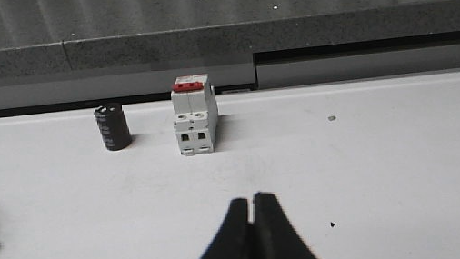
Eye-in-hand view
Prompt: Could you estimate how far the black cylinder is from the camera?
Response: Roughly 47.4 cm from the viewpoint.

Prompt: What is the real-world size of the black cylinder at its longest?
Response: It's about 5.0 cm long.

